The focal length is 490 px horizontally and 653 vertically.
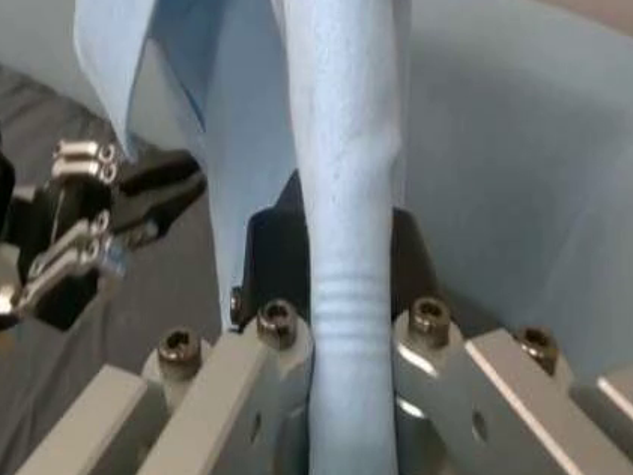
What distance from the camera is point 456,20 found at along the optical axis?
66.8 cm

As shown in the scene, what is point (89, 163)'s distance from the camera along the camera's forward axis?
12.00 inches

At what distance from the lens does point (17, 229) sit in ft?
0.99

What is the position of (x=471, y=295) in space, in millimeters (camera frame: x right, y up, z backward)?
(270, -75, -886)

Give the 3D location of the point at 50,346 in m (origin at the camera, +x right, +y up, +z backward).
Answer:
(-0.443, -0.136, -0.780)

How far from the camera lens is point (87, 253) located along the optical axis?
0.30 m

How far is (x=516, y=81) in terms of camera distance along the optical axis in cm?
64.5

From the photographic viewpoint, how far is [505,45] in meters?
0.65

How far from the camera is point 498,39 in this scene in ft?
2.14

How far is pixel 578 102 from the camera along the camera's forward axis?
627 millimetres

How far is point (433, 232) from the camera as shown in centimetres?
83.8
